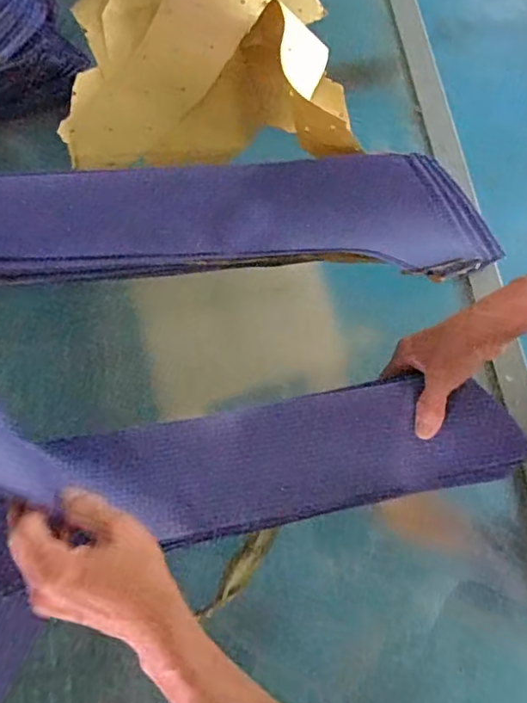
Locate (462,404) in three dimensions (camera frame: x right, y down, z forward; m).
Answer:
(0.181, 0.044, 0.517)

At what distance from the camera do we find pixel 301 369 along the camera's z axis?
0.84 meters

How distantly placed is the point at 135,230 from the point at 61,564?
0.980 ft

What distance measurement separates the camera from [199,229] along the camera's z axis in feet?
1.87

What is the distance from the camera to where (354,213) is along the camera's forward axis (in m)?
0.57

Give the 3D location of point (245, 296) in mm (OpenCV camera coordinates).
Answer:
(-23, -85, 804)

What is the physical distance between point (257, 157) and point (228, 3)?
0.17 metres

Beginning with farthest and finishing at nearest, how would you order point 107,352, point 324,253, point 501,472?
1. point 107,352
2. point 324,253
3. point 501,472

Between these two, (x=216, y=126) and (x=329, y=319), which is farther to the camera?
(x=329, y=319)

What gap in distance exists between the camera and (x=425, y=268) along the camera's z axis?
550 mm

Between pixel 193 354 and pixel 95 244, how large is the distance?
280 millimetres

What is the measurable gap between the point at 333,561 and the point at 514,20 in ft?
4.63

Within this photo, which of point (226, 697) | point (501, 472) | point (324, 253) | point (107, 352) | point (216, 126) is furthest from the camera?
point (107, 352)

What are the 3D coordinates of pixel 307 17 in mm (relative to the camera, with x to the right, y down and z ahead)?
(55, -418, 645)

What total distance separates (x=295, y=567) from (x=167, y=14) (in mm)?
711

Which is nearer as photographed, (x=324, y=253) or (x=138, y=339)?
(x=324, y=253)

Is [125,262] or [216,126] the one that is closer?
[125,262]

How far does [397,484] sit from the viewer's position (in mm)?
531

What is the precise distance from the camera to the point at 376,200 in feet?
1.86

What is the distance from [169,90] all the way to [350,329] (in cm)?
41.0

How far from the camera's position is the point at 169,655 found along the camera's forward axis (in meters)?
0.42

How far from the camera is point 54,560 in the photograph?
0.43m

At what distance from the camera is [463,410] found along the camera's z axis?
1.697ft
